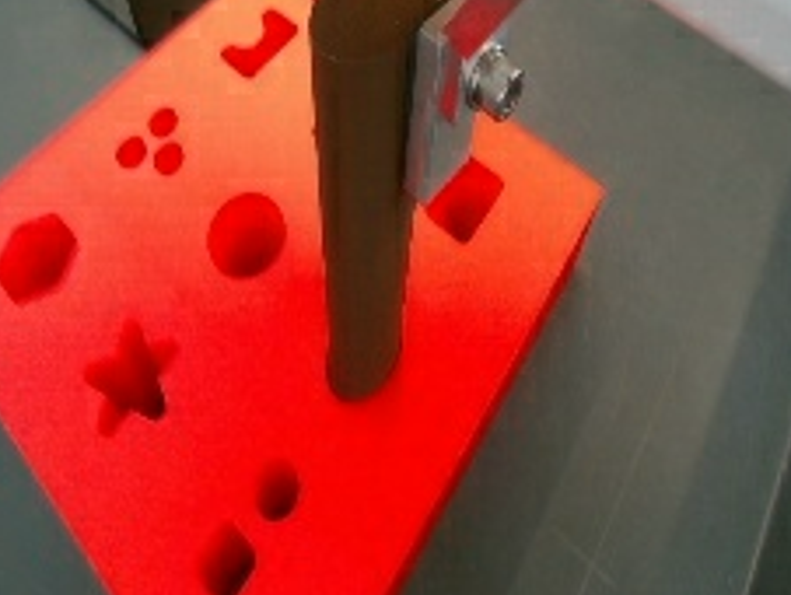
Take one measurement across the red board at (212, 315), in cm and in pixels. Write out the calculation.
True span ≈ 23.5 cm
Opposite edges: (8, 175), (453, 480)
Span in pixels = sqrt((453 - 8)^2 + (480 - 175)^2) = 539 px
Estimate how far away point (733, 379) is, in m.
0.269
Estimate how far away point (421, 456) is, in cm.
20.5
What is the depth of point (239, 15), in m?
0.321
